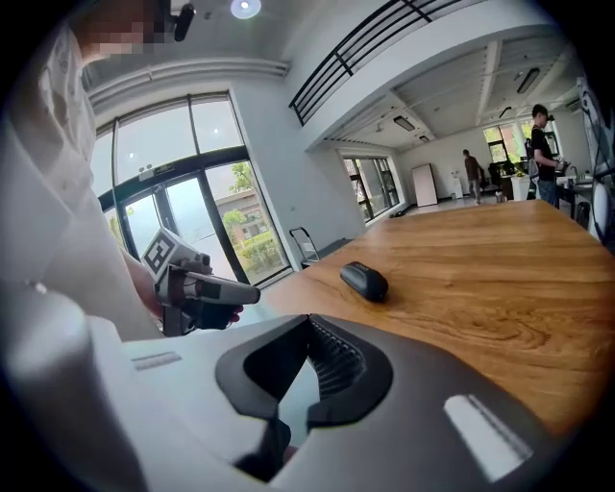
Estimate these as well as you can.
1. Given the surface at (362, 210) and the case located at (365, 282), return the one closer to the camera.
Closer: the case located at (365, 282)
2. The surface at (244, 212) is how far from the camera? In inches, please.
The surface at (244, 212) sits about 97.8in away.
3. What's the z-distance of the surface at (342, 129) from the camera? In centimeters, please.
Looks like 240.5cm.
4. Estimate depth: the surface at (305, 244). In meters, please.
Roughly 2.461m.
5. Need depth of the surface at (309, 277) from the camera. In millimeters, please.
It's 526mm away.
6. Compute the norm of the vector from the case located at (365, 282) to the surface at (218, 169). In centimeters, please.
I get 290.6cm.
